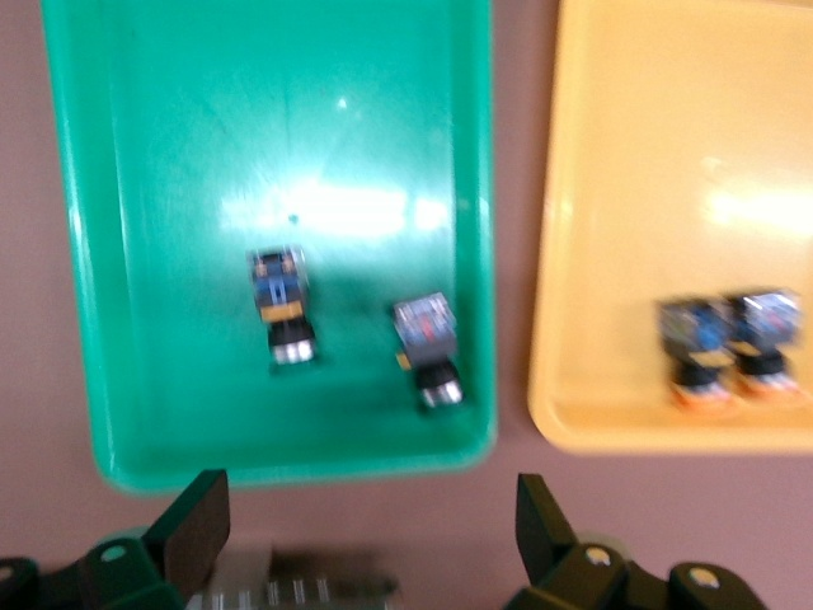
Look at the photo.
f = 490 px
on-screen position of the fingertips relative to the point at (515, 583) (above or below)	Above
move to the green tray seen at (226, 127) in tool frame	Left by 0.103 m, up by 0.155 m, forward by 0.163 m
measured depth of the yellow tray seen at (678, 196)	0.345 m
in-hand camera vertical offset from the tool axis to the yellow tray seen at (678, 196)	Up by 0.116 m
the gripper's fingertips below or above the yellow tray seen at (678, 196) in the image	Below
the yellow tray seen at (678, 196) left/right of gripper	Right
